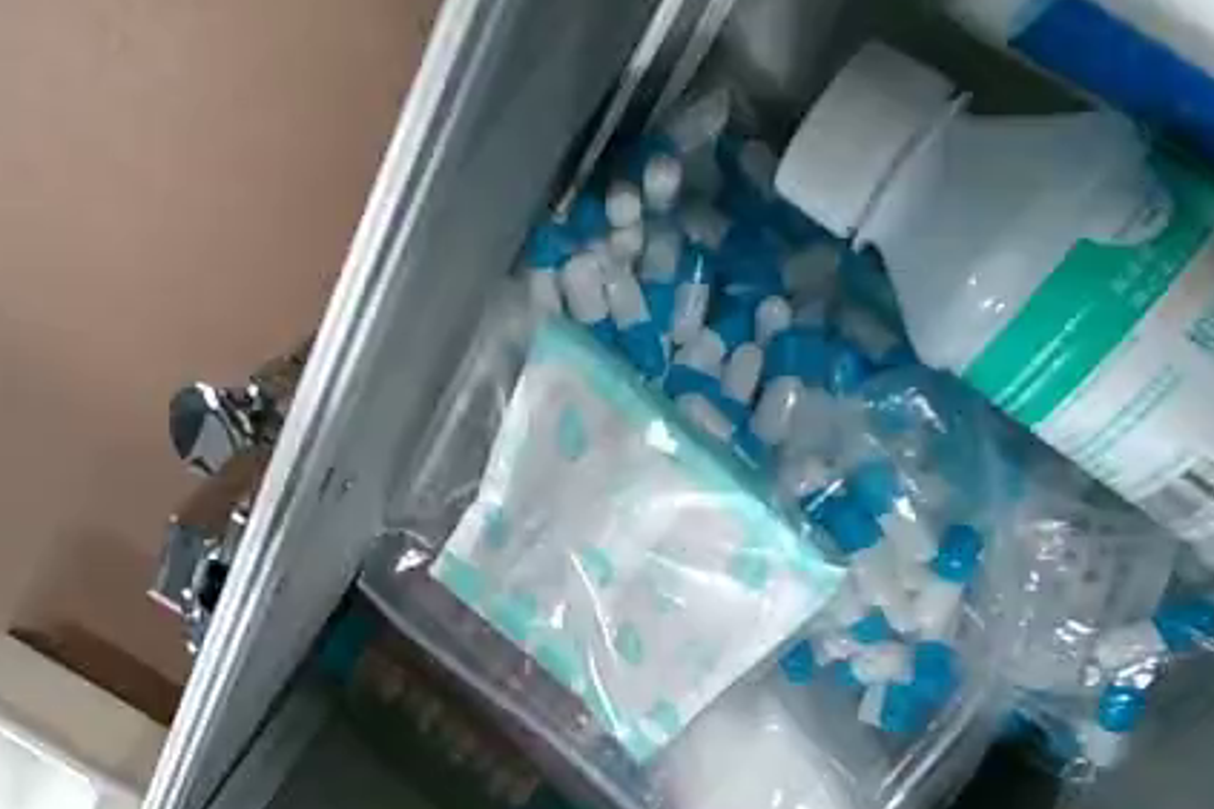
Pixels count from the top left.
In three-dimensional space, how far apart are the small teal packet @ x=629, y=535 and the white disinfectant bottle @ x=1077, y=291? About 8.1 centimetres.
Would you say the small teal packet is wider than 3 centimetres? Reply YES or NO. YES
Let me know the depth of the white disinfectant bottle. Looks like 16.0 centimetres.
